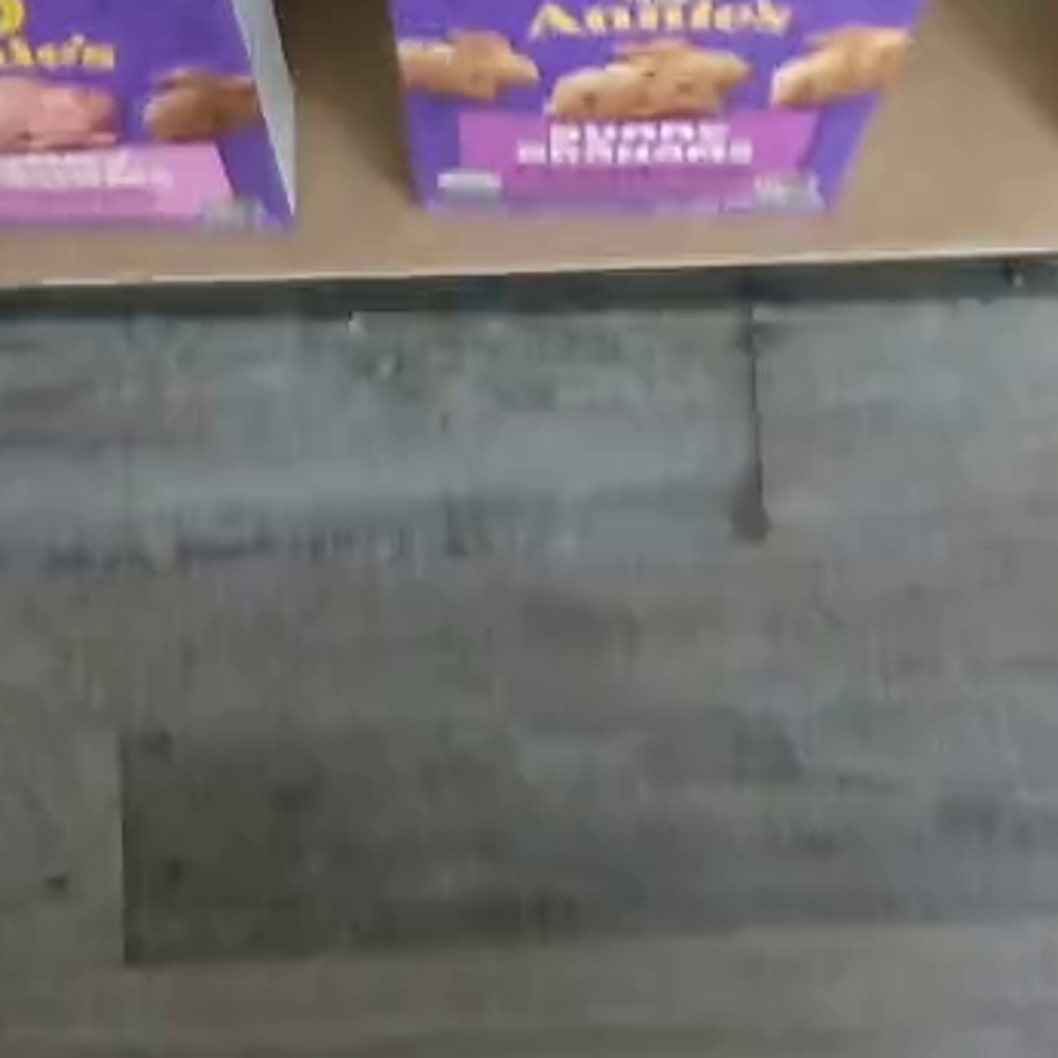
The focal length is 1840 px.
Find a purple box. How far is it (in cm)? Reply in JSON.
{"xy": [591, 68], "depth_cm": 50.7}
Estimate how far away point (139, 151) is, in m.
0.543
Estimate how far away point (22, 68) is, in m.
0.484
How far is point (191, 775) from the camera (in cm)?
67.0
